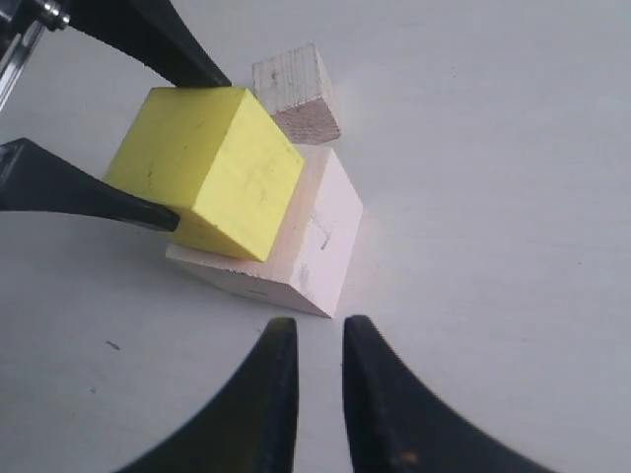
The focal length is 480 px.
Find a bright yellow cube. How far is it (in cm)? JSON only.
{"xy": [204, 153], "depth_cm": 20.4}
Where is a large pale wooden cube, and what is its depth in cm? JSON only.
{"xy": [301, 278], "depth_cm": 25.7}
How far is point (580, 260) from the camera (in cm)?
27.8
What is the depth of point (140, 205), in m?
0.194
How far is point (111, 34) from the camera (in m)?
0.198
